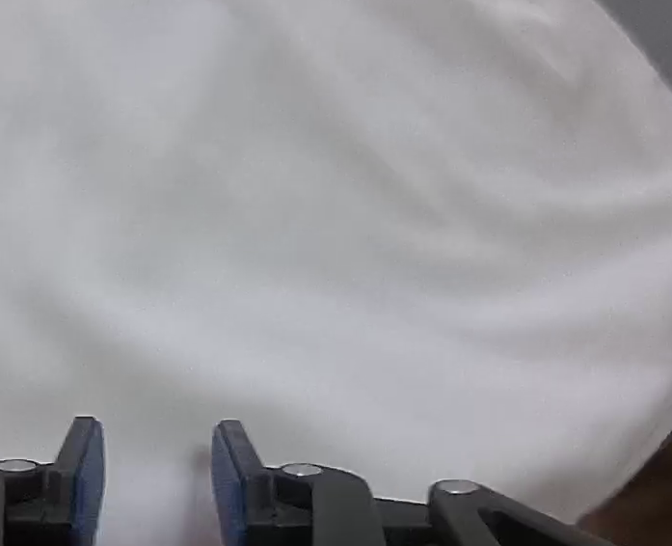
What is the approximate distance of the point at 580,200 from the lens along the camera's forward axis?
0.948 ft

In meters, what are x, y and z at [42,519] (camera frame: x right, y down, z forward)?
(-0.040, 0.035, 0.090)

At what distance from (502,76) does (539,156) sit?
0.115ft

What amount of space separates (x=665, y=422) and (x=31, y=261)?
242 mm

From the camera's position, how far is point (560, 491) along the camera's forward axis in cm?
23.0

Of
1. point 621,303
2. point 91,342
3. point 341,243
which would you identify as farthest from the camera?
point 621,303

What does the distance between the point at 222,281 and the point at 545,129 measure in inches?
6.18

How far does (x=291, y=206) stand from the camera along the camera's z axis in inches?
8.78

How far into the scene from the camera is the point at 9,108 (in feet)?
0.652

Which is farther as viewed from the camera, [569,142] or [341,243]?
[569,142]

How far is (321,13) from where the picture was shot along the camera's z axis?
238 mm

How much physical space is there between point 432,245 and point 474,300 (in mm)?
24

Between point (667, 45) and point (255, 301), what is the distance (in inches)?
14.15

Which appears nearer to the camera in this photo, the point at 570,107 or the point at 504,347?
the point at 504,347

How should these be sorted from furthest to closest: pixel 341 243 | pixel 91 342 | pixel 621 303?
pixel 621 303
pixel 341 243
pixel 91 342

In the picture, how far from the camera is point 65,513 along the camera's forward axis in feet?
0.306

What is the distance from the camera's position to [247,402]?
196 mm

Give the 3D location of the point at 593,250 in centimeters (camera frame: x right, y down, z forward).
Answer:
(10.7, -0.9, 28.3)

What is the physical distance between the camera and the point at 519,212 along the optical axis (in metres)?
0.273

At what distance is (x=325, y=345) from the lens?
8.46 inches

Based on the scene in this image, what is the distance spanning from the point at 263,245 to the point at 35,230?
0.222ft

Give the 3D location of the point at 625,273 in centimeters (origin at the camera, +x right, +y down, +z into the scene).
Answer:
(12.2, 0.0, 28.4)

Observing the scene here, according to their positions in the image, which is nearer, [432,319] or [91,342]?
[91,342]
